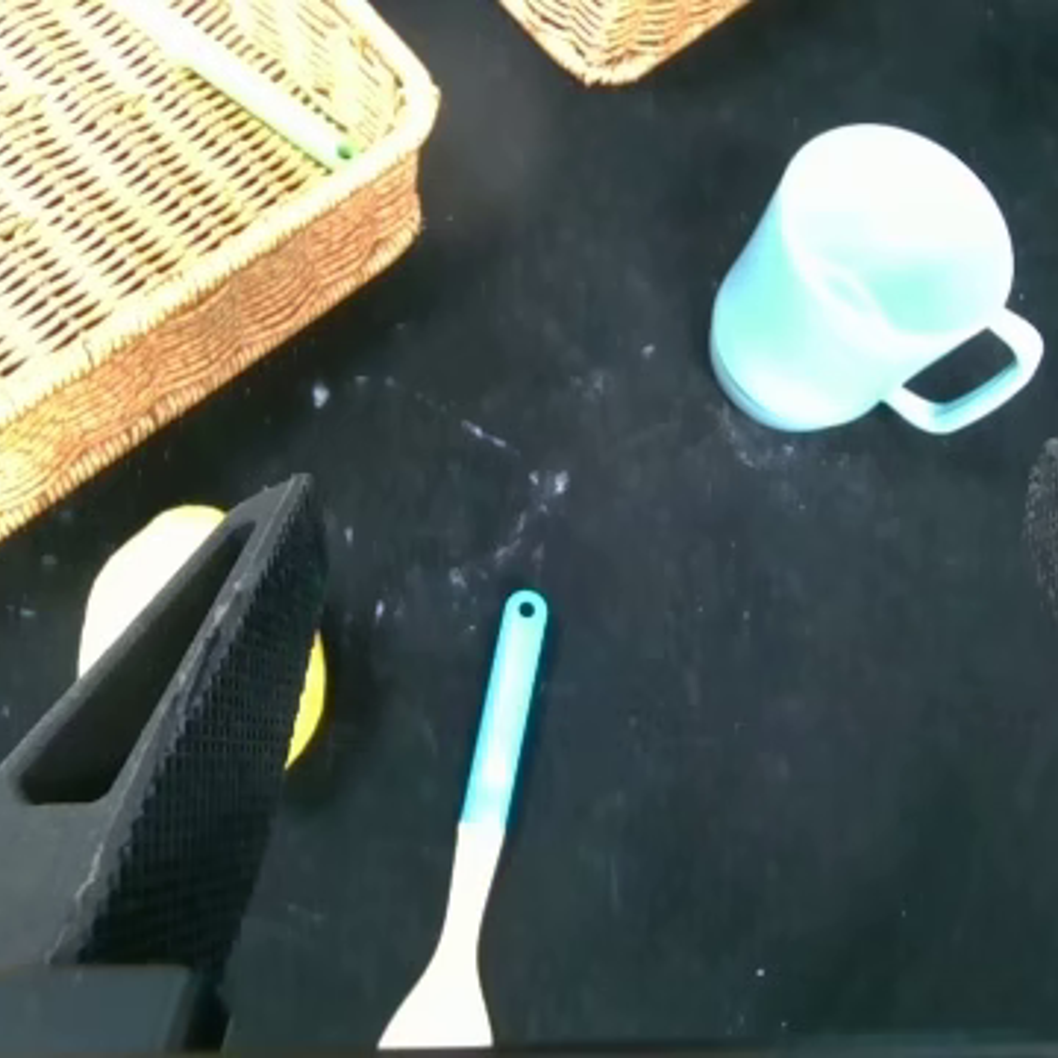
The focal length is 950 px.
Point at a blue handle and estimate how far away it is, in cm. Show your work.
Location: (521, 621)
Edge pixels: (483, 822), (529, 592)
Apparent span = √((529 - 483)² + (822 - 592)²) = 235 px
True span ≈ 7.5 cm
Distance from the camera = focal length · true span / apparent span = 950 · 7.5 / 235 = 30.3 cm
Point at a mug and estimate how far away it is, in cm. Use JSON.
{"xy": [874, 265], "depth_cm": 34.5}
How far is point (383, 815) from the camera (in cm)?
30.4
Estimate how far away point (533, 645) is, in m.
0.314
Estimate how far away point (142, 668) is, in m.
0.091
